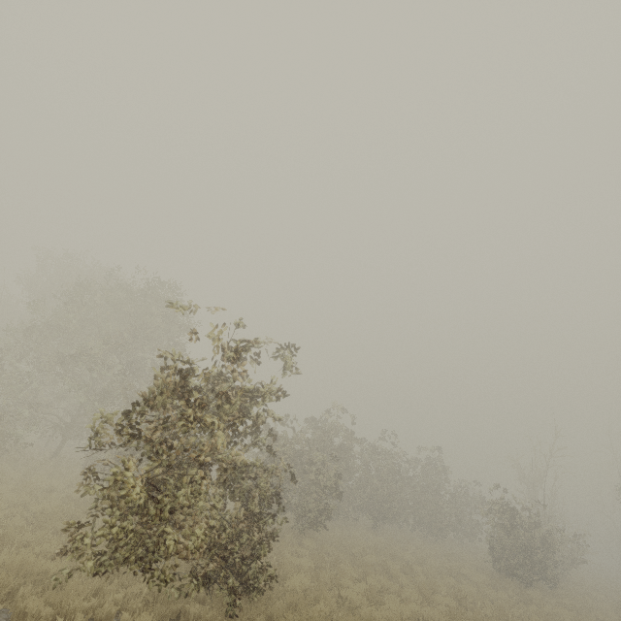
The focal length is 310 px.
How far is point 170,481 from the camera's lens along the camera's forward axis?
17.6 ft

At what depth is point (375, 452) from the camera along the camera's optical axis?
23625 mm

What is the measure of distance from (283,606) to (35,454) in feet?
59.8

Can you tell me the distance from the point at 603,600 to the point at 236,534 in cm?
2708

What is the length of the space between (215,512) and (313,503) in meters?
11.5

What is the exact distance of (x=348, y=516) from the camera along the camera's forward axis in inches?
917

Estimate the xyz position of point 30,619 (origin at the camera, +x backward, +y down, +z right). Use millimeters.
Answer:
(-5379, 5354, -4849)

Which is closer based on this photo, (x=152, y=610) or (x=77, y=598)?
(x=77, y=598)

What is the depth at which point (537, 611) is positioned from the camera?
13.5m

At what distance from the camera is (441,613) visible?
9.63 m

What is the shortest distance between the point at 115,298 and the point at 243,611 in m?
17.0

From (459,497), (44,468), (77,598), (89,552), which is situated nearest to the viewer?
(89,552)

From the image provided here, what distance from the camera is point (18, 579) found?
6090 millimetres

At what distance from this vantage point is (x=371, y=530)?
2164 centimetres

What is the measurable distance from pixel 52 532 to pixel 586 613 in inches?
942

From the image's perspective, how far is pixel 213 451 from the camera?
6258mm

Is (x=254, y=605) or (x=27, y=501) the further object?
(x=27, y=501)

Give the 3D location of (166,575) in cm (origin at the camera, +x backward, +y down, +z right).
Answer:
(-486, 415, -226)

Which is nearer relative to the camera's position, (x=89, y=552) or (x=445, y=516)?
(x=89, y=552)

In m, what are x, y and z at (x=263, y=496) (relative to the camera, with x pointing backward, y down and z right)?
(-7.53, 4.50, -1.14)

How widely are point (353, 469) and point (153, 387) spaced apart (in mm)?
21535

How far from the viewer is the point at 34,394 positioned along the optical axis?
763 inches

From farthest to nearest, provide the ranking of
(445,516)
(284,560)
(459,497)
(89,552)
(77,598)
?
(459,497) → (445,516) → (284,560) → (77,598) → (89,552)
